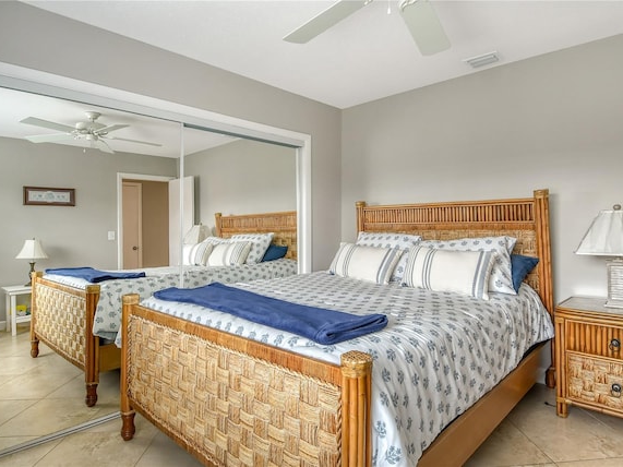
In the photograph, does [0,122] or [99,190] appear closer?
[0,122]

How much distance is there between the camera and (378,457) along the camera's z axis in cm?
113

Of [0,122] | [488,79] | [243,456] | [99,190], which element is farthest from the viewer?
[488,79]

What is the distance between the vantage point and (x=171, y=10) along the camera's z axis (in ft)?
7.23

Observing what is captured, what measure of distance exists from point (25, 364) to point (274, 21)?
9.21 ft

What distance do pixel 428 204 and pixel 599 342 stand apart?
1.59m

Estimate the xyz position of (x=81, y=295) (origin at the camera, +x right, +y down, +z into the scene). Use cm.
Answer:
(-155, 41, 257)

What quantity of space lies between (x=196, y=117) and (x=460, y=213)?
224 centimetres

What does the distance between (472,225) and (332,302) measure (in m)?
1.60

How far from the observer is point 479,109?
3.12 metres

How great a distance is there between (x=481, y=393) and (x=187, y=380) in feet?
4.53

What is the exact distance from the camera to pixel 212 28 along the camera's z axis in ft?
7.90

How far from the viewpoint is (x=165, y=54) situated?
2654 millimetres

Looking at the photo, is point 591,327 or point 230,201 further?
point 230,201

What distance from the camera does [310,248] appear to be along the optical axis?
3.72 metres

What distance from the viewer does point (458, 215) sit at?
10.4ft

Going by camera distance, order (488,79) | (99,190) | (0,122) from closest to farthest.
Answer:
(0,122) → (99,190) → (488,79)

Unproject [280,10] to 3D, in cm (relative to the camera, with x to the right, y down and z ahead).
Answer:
(-18, -130, 222)

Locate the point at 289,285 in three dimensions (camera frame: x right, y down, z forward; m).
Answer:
(-0.16, 0.37, 2.74)

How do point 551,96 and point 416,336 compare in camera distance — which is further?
point 551,96

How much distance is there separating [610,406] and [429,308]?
4.15 ft

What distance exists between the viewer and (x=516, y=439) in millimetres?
2105

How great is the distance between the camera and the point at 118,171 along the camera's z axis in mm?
2637
